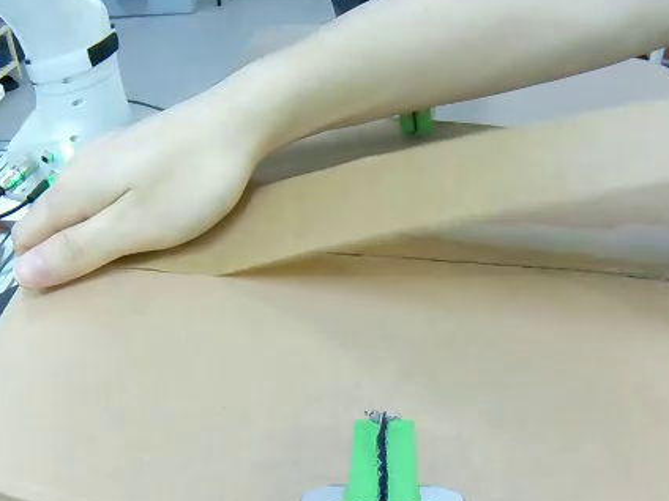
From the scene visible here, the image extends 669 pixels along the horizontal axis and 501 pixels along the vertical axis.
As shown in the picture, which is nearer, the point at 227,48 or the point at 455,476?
the point at 455,476

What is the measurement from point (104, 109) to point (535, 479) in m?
0.643

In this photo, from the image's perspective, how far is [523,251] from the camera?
0.772 ft

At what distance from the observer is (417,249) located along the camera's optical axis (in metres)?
0.238

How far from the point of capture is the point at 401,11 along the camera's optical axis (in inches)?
9.14

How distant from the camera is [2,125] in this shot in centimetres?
250.0

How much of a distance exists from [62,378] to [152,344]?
1.41 inches

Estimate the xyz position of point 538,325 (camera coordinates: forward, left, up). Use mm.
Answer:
(192, -72, -26)

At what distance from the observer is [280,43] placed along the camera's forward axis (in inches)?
27.84

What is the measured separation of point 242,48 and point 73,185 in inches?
116.70

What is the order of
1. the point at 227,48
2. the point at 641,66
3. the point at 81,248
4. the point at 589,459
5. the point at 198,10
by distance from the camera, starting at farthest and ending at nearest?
1. the point at 198,10
2. the point at 227,48
3. the point at 641,66
4. the point at 81,248
5. the point at 589,459

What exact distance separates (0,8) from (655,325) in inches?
24.26

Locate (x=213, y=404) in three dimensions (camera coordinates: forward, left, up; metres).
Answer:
(0.172, 0.038, -0.048)

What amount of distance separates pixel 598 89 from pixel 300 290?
0.560 m

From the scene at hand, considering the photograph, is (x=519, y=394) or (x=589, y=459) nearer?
(x=589, y=459)

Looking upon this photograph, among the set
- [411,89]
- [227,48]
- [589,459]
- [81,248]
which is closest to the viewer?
[589,459]

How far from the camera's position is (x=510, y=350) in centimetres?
18.4

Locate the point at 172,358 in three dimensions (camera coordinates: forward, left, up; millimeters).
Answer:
(186, 55, -36)

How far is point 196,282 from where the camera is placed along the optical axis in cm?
22.8

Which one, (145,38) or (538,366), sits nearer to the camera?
(538,366)

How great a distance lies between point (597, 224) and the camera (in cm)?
25.0

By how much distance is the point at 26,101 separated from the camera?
2.694 meters

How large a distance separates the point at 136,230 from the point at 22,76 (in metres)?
3.444
